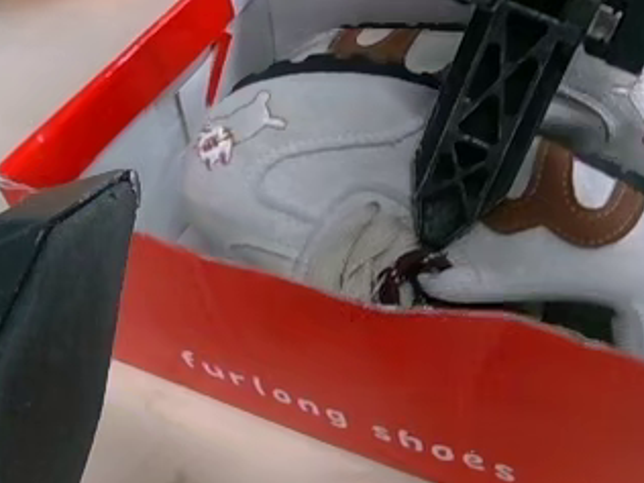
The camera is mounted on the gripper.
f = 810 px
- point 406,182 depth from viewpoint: 228 millimeters
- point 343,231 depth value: 226 millimeters
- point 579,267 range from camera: 205 millimeters
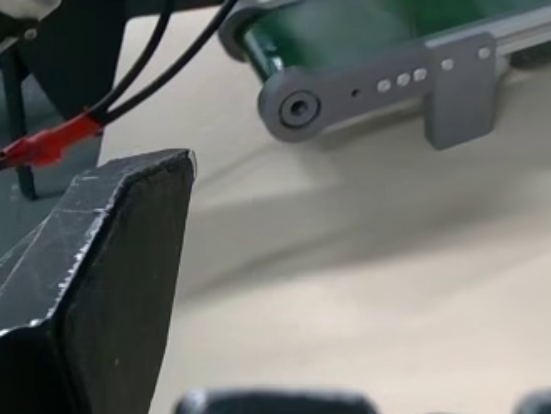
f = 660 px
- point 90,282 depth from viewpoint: 66 millimeters
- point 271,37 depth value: 352 millimeters
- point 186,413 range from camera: 50 millimeters
